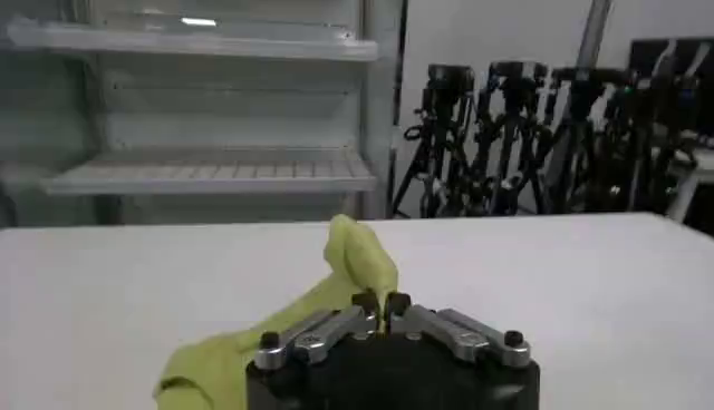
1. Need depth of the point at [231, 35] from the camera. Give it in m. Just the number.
1.23
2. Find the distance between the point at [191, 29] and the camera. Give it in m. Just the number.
1.22
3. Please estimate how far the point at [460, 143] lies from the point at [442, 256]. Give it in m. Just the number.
0.67
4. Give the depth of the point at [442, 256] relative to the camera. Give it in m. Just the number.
0.55
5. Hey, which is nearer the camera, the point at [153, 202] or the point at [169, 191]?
point at [169, 191]
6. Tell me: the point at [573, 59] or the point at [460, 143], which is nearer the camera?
point at [460, 143]
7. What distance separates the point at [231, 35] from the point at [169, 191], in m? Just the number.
0.59
